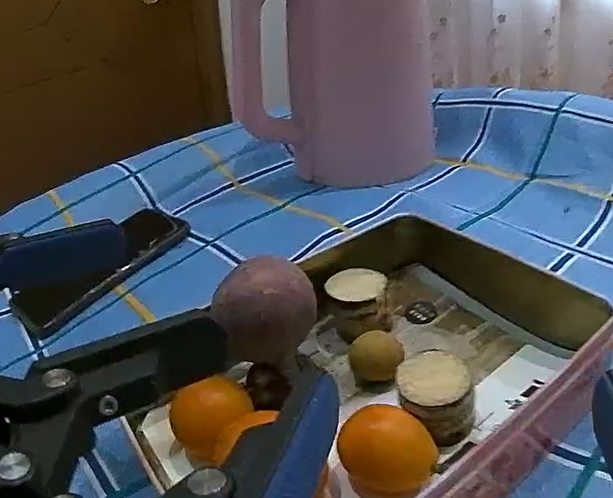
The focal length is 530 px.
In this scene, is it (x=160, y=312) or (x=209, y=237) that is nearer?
(x=160, y=312)

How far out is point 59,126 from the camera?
101.1 centimetres

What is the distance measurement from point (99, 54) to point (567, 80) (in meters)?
1.090

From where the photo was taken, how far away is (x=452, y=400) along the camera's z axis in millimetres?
199

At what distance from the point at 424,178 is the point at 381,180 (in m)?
0.039

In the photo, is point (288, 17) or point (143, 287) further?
point (288, 17)

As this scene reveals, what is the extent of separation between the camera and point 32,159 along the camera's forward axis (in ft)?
3.305

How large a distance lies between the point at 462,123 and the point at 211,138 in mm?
265

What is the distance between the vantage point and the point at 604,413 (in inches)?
3.64

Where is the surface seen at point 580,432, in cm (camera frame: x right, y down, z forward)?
(11.8, 8.5, 20.2)

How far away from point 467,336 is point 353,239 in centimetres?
8.3

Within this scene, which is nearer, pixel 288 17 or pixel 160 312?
pixel 160 312

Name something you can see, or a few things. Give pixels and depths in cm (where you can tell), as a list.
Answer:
- purple round fruit [264,307]: 22.0 cm
- pink kettle [354,63]: 42.5 cm
- black phone [107,276]

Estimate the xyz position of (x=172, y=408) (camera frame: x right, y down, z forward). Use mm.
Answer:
(-64, 70, 227)

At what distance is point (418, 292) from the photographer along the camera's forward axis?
310 mm

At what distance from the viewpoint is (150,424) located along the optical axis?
0.827 feet

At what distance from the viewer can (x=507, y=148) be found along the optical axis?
18.08 inches

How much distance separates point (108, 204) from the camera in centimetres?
47.4
